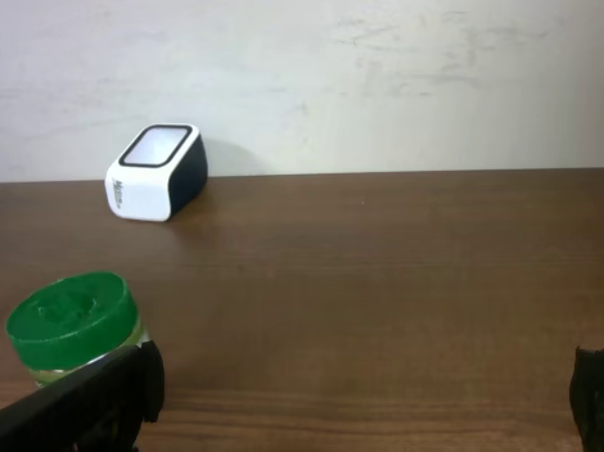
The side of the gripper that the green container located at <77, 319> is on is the left.
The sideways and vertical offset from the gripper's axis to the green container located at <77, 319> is 16.4 cm to the left and 8.4 cm down.
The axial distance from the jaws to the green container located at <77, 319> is 12.5 cm.
